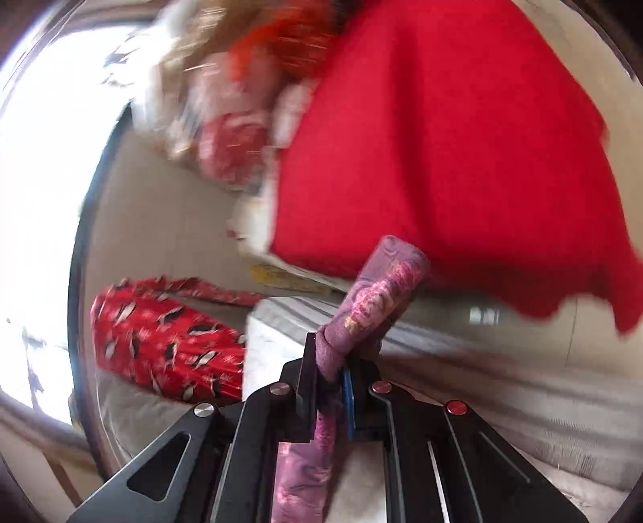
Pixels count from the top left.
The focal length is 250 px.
1. The spot at pixel [245, 141] or the spot at pixel [286, 229]: which one is farther away from the camera?
A. the spot at pixel [286, 229] B. the spot at pixel [245, 141]
B.
2. Depth of the spot at pixel [264, 93] from the viewer?
A. 52.9cm B. 33.1cm
B.
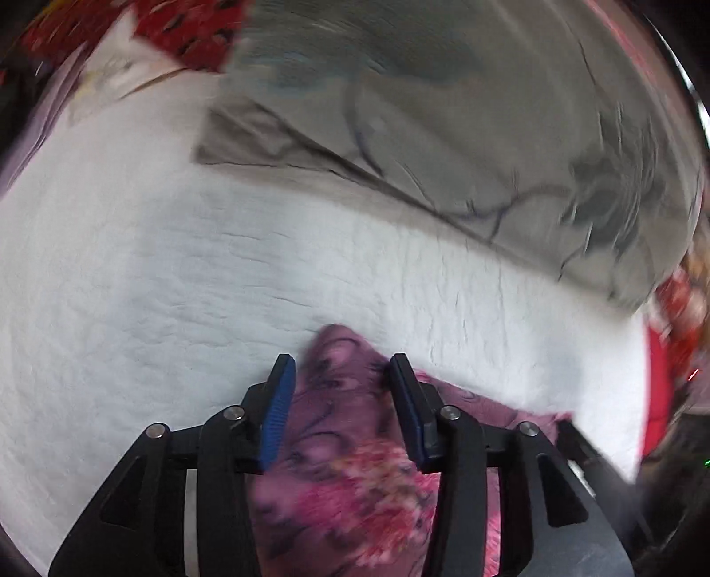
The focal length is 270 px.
3. Depth of the spot at pixel [535, 267] from the viewer?
A. 11.9cm B. 61.8cm C. 35.7cm D. 20.6cm
D.
